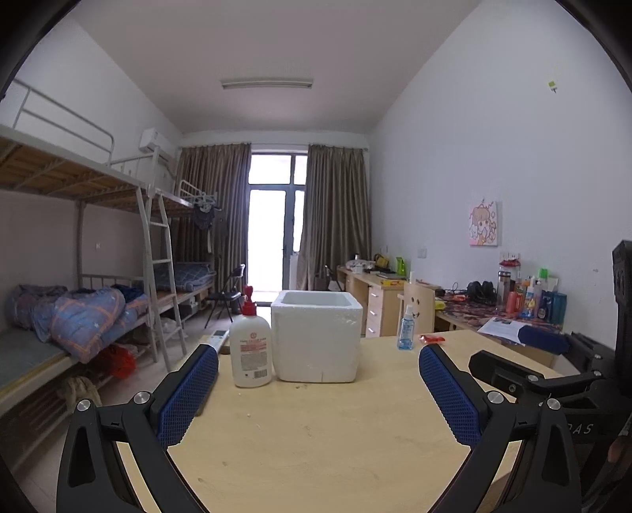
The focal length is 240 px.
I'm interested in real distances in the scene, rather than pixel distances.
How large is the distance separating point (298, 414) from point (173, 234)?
4120mm

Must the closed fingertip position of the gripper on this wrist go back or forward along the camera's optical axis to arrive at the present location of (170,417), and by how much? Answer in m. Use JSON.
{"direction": "back", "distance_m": 0.066}

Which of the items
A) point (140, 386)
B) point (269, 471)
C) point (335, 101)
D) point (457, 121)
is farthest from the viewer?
point (335, 101)

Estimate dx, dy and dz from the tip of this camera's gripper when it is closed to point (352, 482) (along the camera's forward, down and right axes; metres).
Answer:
(0.082, 0.217, 0.042)

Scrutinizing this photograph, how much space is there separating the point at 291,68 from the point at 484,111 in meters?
2.192

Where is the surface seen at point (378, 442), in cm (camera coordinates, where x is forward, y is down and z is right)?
(28.8, 24.6, 8.9)

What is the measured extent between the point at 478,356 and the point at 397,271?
2812 millimetres

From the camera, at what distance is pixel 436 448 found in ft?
0.837

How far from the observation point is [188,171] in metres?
3.498

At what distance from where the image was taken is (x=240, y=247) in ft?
12.305

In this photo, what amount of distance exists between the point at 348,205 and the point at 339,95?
5.905 feet

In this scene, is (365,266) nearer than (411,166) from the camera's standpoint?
No

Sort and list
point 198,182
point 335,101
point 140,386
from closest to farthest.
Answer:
point 140,386, point 335,101, point 198,182

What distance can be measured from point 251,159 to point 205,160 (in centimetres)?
81.5

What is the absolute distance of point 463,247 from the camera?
5.372 ft

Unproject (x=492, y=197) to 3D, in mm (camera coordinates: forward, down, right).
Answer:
(1273, -521, 1184)

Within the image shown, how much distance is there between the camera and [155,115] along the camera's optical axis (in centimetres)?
245.1

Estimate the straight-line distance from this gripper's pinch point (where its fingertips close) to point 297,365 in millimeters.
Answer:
360

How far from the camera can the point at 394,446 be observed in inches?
10.85

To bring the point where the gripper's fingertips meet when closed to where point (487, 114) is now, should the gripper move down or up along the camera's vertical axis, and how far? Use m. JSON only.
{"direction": "up", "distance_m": 1.184}

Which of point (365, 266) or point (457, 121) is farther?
point (365, 266)

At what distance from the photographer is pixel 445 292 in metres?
1.524

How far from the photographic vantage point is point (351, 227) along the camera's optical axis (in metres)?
3.914

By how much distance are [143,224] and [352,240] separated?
3.115 metres

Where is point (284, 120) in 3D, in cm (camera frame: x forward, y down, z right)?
(337.7, -253.2, -53.5)

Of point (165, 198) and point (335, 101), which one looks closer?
point (165, 198)

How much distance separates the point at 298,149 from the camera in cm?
376.3
